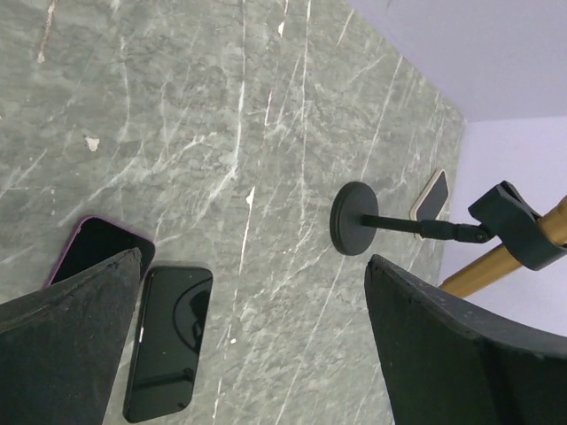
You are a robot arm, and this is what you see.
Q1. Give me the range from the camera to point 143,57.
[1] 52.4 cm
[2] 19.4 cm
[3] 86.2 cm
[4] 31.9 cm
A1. [4] 31.9 cm

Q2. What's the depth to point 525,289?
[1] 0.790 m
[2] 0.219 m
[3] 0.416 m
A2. [1] 0.790 m

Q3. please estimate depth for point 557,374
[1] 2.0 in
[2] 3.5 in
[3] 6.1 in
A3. [1] 2.0 in

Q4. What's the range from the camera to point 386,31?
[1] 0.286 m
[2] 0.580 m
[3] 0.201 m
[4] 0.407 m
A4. [2] 0.580 m

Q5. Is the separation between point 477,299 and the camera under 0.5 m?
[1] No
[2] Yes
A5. [1] No

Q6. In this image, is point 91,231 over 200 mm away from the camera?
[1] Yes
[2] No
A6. [1] Yes

